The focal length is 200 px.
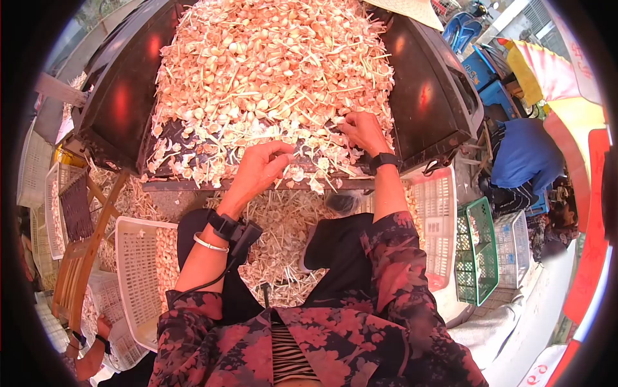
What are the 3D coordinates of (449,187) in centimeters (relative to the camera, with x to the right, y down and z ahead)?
(49.8, -3.9, 63.2)

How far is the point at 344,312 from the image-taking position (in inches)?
9.88

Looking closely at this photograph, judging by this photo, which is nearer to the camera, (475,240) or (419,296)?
(419,296)

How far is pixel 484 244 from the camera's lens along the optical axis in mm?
866

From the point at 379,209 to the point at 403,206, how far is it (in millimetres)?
44

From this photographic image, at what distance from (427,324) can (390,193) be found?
8.95 inches

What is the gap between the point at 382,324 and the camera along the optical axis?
0.197m

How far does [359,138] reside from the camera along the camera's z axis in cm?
36.8

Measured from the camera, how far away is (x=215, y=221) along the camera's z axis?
0.273 m

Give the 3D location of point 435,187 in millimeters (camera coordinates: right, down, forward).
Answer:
(481, -42, 718)

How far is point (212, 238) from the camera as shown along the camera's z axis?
26.5 centimetres

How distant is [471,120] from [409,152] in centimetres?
17.2

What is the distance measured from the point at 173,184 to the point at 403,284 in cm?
46.1

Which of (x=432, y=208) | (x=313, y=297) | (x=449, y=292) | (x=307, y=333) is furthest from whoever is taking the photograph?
(x=449, y=292)

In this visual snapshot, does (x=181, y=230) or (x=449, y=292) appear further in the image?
(x=449, y=292)

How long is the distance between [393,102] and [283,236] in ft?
1.829

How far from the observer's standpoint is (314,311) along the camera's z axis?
273 millimetres

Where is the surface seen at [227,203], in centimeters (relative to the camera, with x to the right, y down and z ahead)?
(-13.8, 0.9, 28.1)

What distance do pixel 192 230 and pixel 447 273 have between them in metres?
0.793

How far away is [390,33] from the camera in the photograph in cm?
38.3

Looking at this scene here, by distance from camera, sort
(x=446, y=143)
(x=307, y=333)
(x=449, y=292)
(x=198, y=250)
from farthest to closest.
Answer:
(x=449, y=292), (x=446, y=143), (x=198, y=250), (x=307, y=333)

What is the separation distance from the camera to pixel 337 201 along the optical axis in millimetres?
662

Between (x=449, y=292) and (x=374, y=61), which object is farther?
(x=449, y=292)
